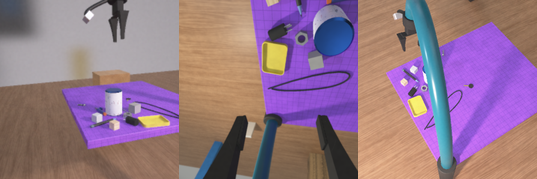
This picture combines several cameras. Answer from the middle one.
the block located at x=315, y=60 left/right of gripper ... Right
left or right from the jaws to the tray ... Left
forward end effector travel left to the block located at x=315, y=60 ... 10.4 inches
